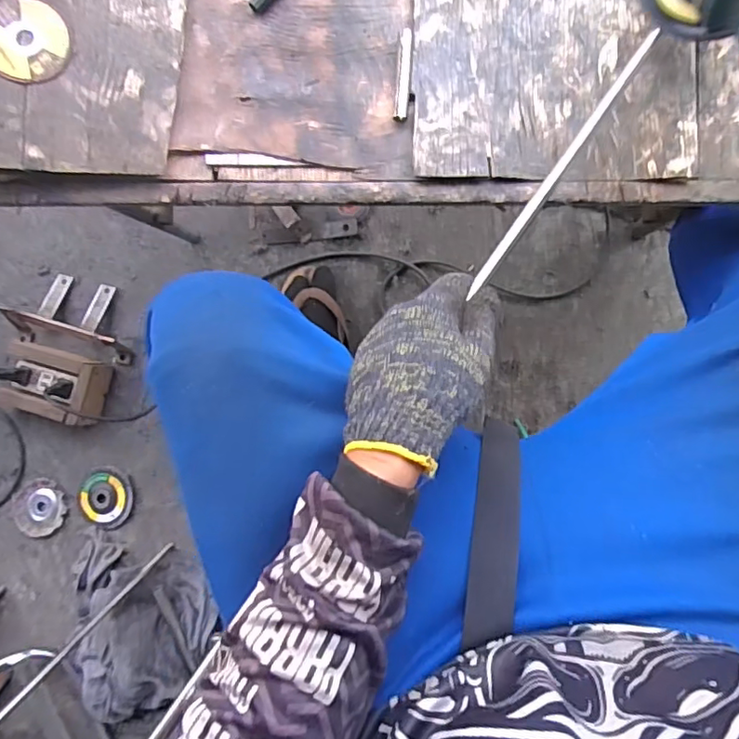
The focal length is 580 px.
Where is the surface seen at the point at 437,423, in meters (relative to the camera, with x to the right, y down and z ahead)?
(0.041, 0.031, 0.348)

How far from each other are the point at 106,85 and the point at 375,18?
0.767 ft

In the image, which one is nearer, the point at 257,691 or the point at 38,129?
the point at 257,691

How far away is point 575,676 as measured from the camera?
320 millimetres

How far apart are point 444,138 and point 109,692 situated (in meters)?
0.828

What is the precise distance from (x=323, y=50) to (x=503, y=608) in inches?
17.96

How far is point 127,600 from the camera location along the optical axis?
0.826m

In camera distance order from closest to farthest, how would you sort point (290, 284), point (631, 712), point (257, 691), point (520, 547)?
point (631, 712) < point (257, 691) < point (520, 547) < point (290, 284)

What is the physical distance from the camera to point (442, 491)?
416 millimetres

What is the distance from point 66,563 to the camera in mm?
907

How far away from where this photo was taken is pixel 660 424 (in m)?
0.421

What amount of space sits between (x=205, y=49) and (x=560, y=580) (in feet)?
1.642

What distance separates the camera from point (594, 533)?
0.399m

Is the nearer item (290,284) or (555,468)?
(555,468)

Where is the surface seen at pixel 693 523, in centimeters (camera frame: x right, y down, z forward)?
(21.8, 10.3, 38.8)

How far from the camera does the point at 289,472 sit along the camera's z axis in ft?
1.342

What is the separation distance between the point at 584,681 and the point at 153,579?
2.251ft

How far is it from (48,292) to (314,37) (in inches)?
24.69

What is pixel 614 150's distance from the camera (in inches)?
18.16

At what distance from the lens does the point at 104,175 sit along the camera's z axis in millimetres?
490

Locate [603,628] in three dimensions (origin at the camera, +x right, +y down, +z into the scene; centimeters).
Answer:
(14.8, 16.2, 37.1)

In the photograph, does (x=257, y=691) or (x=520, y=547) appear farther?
(x=520, y=547)

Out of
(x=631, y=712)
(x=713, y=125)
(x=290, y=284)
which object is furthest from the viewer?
(x=290, y=284)
